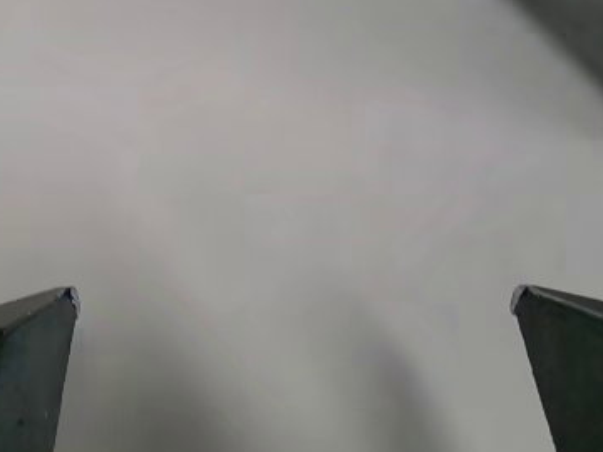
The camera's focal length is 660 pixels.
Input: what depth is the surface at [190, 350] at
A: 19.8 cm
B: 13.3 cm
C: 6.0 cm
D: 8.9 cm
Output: B
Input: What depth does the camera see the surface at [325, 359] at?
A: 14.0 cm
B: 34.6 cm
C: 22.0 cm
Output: A
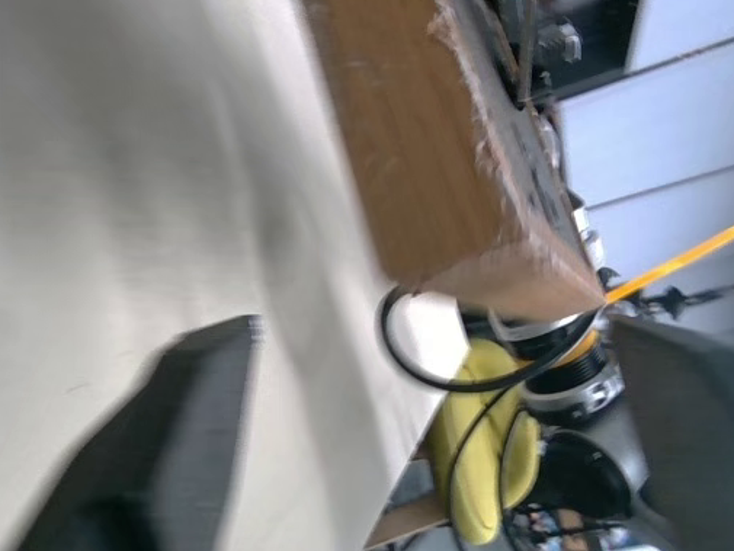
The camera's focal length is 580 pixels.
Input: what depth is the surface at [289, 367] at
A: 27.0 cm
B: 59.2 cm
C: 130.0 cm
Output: A
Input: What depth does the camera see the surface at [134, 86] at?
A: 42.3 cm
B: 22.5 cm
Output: B
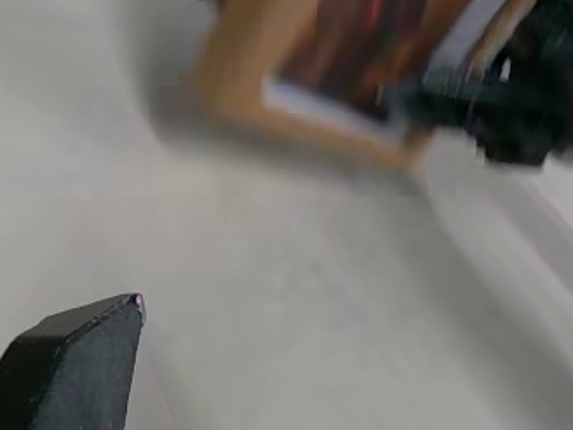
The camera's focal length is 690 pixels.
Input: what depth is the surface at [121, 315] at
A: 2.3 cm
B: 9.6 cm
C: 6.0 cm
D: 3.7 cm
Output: B
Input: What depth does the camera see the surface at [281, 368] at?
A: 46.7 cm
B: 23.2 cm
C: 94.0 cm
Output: B
